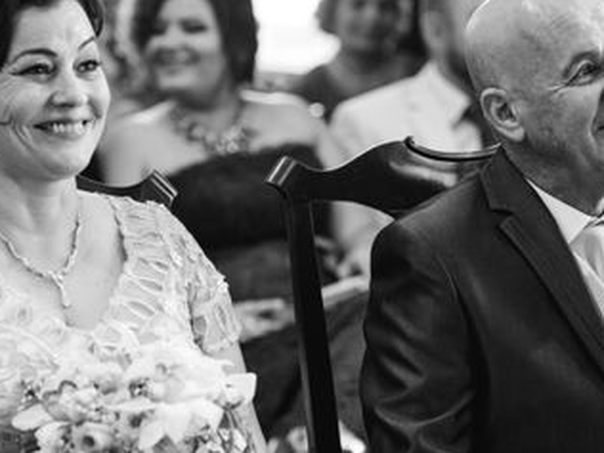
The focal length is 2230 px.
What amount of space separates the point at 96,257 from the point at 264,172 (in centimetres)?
200

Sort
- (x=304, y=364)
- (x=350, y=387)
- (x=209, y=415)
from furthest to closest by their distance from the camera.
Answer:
(x=350, y=387), (x=304, y=364), (x=209, y=415)

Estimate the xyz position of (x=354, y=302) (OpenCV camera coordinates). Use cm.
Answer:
(10, 15, 429)

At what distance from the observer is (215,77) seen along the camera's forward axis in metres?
5.21

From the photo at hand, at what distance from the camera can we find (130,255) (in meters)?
3.07

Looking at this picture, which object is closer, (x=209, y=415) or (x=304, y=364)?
(x=209, y=415)

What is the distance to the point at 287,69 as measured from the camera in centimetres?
887

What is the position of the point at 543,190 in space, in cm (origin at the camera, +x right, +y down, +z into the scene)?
(33, -5, 305)

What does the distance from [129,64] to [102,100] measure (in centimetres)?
341

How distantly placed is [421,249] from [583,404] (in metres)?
0.30

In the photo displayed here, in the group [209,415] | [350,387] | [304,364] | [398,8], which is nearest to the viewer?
[209,415]

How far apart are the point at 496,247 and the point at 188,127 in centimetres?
227

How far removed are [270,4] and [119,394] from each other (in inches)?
261

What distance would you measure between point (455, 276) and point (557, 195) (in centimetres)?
19

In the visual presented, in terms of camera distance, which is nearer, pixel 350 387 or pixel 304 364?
pixel 304 364

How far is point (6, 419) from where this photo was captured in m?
2.86

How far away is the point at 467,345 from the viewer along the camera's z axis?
2.96m

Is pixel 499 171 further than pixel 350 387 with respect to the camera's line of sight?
No

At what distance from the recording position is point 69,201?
308 cm

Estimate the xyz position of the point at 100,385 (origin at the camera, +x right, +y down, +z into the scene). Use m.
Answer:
(-0.24, 0.19, 2.63)

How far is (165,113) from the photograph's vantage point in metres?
5.24

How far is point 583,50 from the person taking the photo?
117 inches

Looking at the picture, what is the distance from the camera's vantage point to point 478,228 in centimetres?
301
